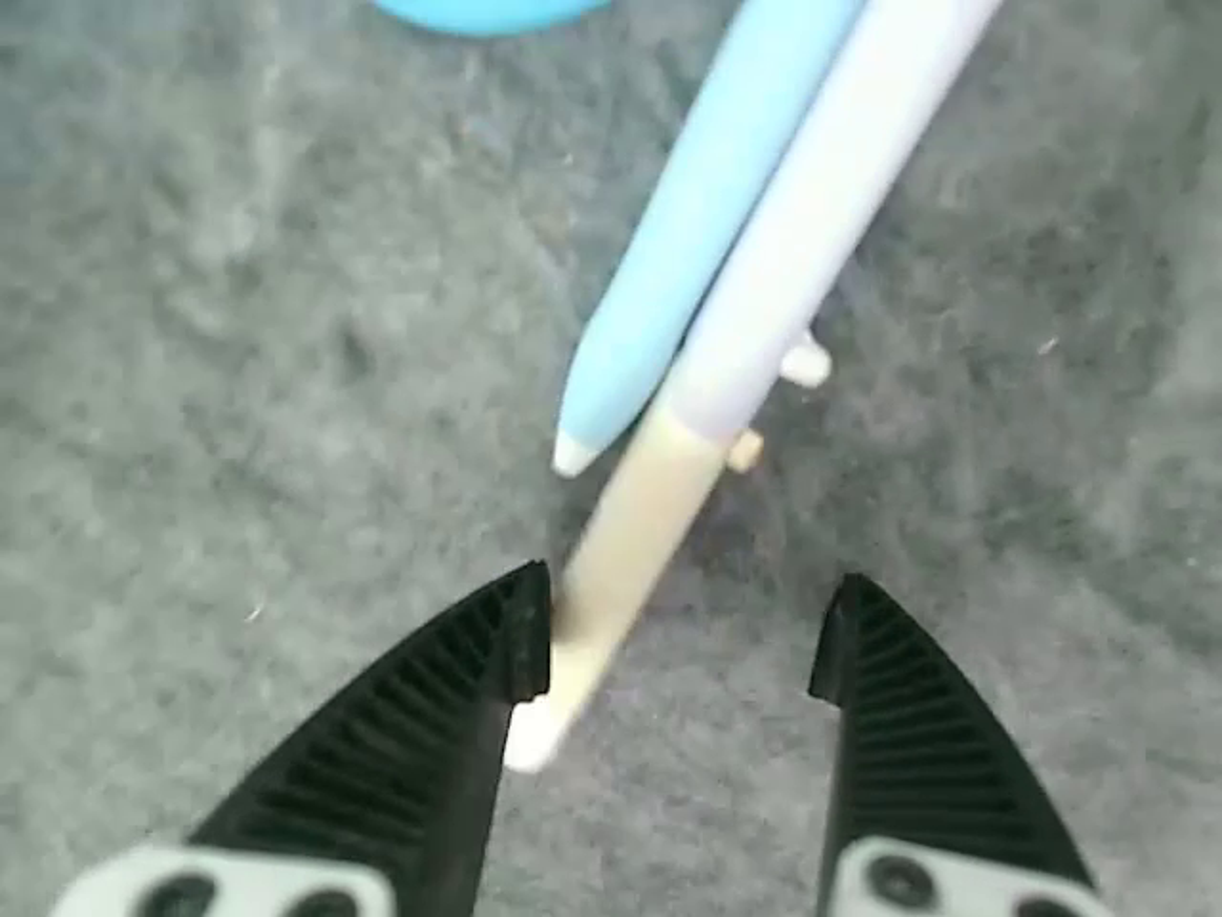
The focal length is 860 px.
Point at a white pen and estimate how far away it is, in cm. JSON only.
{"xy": [902, 58], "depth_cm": 9.0}
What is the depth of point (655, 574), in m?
0.12
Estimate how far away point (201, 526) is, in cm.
12.3
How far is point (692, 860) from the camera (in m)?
0.15
